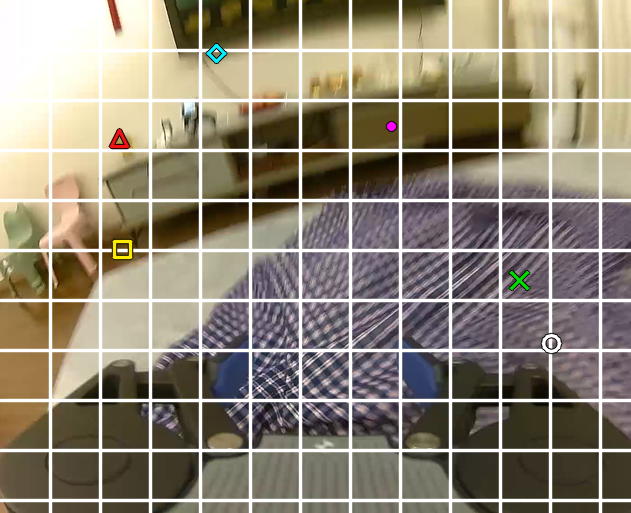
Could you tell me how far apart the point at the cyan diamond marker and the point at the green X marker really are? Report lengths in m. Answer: 1.68
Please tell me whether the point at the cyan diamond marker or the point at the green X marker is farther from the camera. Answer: point at the cyan diamond marker
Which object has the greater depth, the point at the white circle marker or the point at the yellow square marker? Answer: point at the yellow square marker
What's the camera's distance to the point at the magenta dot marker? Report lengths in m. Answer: 1.44
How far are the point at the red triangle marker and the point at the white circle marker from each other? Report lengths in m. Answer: 1.90
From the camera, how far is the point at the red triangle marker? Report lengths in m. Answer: 1.48
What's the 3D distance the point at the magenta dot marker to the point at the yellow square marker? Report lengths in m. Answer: 1.54
